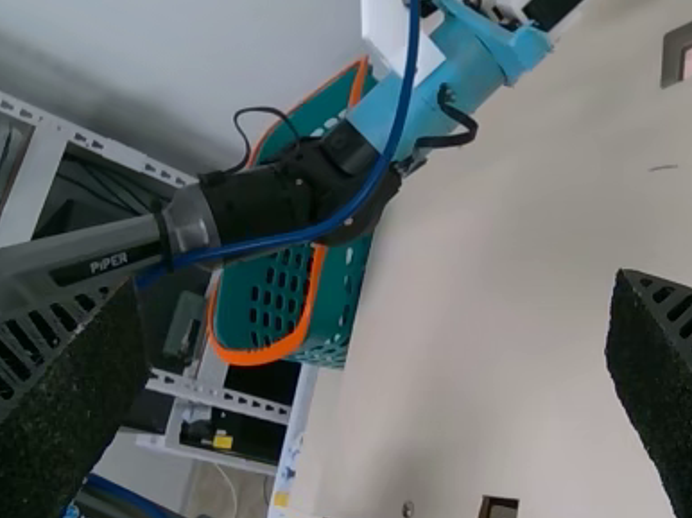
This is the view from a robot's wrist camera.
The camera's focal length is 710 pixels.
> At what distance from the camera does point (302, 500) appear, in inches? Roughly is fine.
About 29 inches.
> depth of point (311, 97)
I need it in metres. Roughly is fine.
About 1.00 metres.
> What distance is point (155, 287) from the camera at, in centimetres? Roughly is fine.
About 138 centimetres.
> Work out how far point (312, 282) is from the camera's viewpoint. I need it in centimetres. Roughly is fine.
About 77 centimetres.
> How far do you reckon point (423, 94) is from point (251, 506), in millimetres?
About 2157 millimetres.
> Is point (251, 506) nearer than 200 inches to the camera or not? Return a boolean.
True
